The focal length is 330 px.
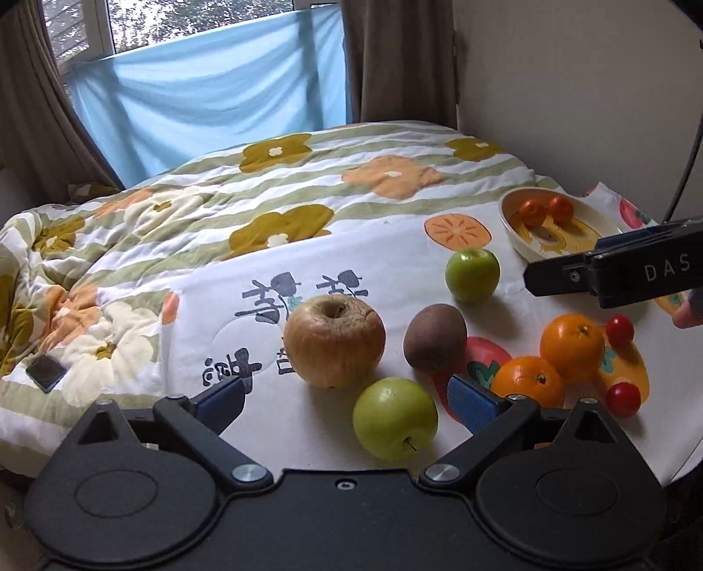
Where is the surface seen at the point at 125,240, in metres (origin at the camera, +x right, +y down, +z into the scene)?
(-0.656, -0.193, 0.800)

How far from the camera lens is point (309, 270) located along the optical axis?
1.160ft

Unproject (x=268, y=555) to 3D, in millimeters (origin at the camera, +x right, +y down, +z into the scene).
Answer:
(-12, 40, 40)

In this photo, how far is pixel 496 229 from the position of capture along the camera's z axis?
15.23 inches

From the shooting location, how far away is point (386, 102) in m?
1.323

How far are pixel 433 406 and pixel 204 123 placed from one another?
62.33 inches

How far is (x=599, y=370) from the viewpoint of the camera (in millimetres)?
234

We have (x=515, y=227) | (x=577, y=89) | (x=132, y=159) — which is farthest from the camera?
(x=132, y=159)

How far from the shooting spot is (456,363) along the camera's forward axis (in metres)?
0.257

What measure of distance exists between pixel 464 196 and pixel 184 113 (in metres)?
1.288

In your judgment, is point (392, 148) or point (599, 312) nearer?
point (599, 312)

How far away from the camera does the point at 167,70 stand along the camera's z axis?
3.361 ft

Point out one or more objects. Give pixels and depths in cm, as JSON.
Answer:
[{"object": "green apple", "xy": [394, 417], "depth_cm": 18.8}, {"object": "wrinkled brown apple", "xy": [334, 341], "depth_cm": 21.1}, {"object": "kiwi", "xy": [435, 337], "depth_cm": 24.2}, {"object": "white printed cloth", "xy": [352, 247], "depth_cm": 37.8}]

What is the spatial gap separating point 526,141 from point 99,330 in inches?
60.14

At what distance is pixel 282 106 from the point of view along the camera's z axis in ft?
4.435

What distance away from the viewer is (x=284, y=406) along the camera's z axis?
245 millimetres

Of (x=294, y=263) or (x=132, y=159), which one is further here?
(x=132, y=159)

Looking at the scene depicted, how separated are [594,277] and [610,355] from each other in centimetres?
21.6
